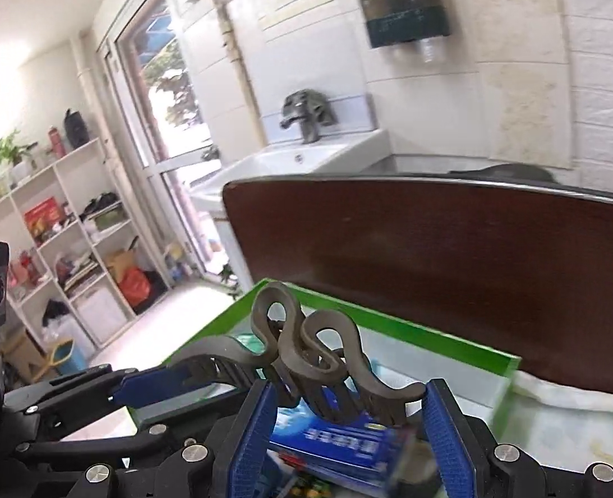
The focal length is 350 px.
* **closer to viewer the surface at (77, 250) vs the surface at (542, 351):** the surface at (542, 351)
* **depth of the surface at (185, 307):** 1951mm
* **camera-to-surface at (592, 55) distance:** 367mm
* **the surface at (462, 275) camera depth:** 215mm
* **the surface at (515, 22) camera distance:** 433mm
